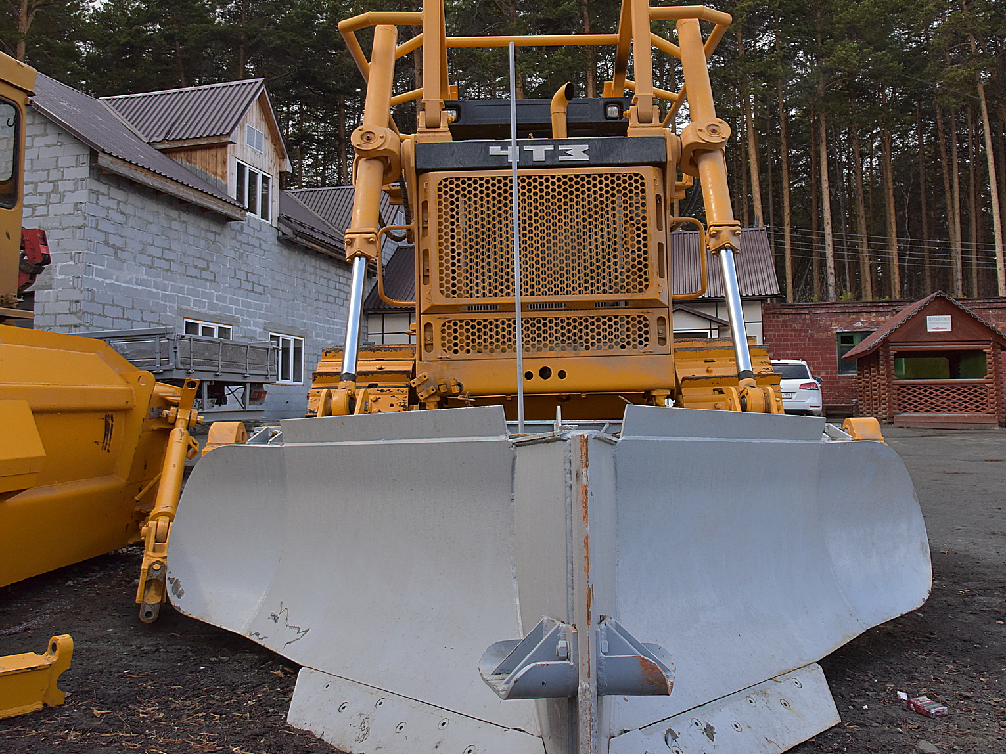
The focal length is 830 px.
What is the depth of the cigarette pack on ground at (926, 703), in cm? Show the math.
Edges: (898, 695), (948, 712)
Real span ~ 17.7 cm
Span in the image = sqrt((948 - 898)**2 + (712 - 695)**2) = 53 px
Distance = focal length * real span / span in the image = 830 * 17.7 / 53 = 277.2 cm
